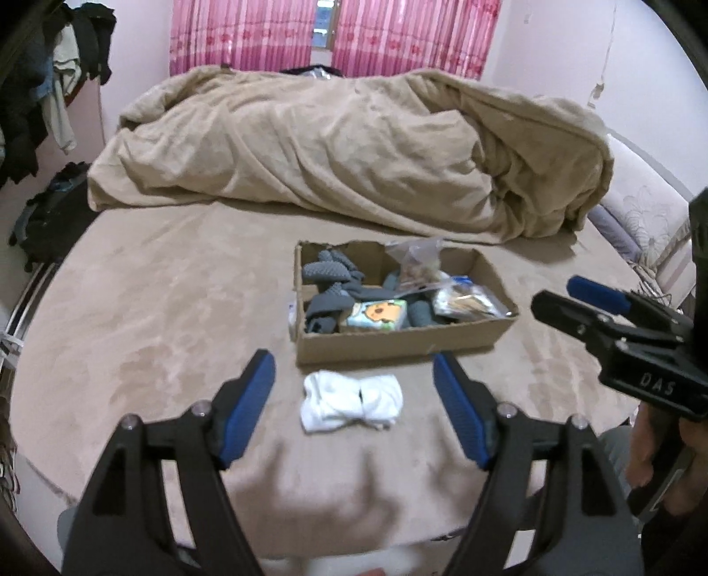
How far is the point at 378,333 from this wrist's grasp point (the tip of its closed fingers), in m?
0.107

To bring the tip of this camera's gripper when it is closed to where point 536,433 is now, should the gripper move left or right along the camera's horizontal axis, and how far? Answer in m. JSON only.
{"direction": "right", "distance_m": 0.061}

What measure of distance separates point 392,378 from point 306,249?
170mm

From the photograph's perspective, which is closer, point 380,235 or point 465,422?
point 465,422

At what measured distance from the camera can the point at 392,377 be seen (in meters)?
0.248

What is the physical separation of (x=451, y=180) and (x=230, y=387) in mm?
434

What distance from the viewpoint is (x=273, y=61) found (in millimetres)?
1743

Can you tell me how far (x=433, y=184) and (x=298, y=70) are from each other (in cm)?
91.1

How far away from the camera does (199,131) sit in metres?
0.364

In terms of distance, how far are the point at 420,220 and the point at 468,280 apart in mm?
153

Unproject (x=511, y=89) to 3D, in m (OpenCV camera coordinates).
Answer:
(0.289, -0.356, 0.330)

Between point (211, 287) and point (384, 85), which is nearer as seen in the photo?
point (211, 287)

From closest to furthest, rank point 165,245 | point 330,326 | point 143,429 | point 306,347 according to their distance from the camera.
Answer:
point 143,429
point 306,347
point 330,326
point 165,245

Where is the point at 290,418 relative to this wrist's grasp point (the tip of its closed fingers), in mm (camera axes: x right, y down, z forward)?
(-58, 90, 101)

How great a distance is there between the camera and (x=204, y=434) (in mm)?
65

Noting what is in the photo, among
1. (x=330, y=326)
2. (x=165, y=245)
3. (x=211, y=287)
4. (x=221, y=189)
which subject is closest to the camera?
(x=330, y=326)

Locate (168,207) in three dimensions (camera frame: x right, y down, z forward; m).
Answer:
(-0.354, -0.153, 0.423)

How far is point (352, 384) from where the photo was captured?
0.233 m

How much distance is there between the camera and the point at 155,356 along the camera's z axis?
9.31 inches

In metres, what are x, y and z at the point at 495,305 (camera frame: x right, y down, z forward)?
(0.169, 0.021, 0.287)

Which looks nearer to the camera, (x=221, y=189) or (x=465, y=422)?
(x=465, y=422)

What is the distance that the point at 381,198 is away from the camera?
0.434 m

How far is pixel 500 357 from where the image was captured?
0.317 metres

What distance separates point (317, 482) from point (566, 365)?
0.397 meters

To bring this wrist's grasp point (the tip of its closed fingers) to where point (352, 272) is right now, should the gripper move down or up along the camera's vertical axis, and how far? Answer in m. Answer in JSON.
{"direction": "up", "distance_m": 0.051}

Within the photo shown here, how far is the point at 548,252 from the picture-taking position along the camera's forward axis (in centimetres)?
55.6

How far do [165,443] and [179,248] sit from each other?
376 mm
